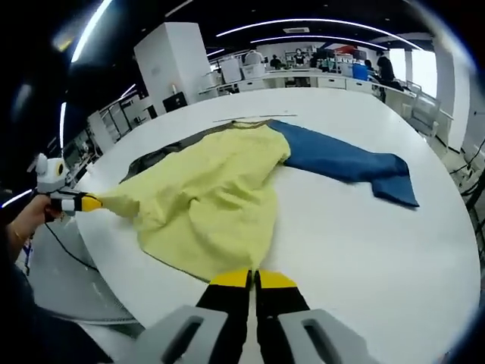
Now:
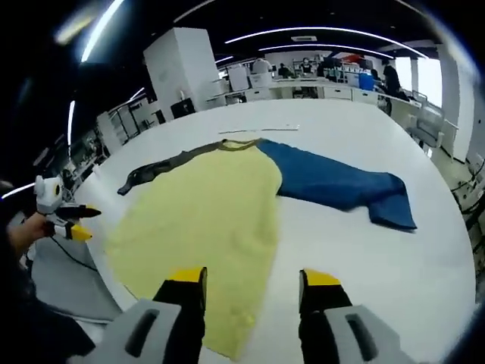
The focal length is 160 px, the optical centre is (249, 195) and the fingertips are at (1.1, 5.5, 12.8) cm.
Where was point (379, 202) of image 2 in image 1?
[382, 179]
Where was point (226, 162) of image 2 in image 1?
[239, 139]
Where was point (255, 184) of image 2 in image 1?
[264, 159]
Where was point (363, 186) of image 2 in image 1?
[366, 163]
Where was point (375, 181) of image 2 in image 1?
[378, 160]
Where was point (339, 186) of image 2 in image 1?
[344, 162]
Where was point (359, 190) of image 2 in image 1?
[362, 167]
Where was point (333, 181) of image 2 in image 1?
[338, 157]
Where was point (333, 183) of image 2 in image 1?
[337, 159]
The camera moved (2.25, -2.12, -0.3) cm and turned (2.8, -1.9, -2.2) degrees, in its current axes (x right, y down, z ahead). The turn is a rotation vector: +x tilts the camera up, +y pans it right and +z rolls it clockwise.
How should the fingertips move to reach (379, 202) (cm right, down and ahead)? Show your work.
In image 1: (382, 179)
Lens distortion: too large to triangulate
Depth ≈ 18.8 cm
Right of the camera ≈ 20.2 cm
Down from the camera ≈ 1.2 cm
Offset = (right, down, depth) - fingertips = (20.2, 1.2, 18.8) - (1.1, 5.5, 12.8) = (19.1, -4.3, 6.0) cm
Between the fingers? no
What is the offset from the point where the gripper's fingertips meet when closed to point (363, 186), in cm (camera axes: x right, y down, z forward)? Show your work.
In image 1: (366, 163)
Lens distortion: too large to triangulate
Depth ≈ 20.9 cm
Right of the camera ≈ 18.2 cm
Down from the camera ≈ -1.4 cm
Offset = (right, down, depth) - fingertips = (18.2, -1.4, 20.9) - (1.1, 5.5, 12.8) = (17.1, -6.9, 8.1) cm
Between the fingers? no
